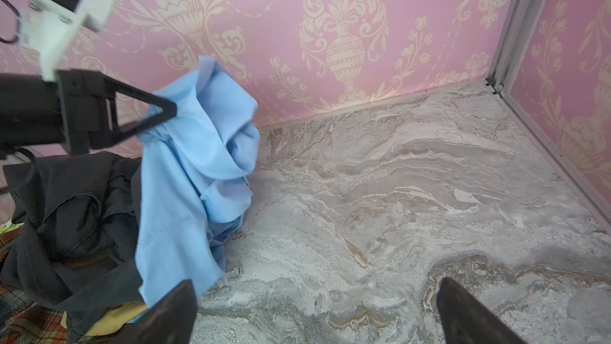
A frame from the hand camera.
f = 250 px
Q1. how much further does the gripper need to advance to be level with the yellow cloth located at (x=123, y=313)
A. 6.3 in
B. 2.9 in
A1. A.

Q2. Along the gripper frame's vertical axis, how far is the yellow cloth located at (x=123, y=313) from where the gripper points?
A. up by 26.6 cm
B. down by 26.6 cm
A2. B.

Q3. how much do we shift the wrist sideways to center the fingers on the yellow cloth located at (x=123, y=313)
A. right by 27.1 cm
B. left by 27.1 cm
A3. B.

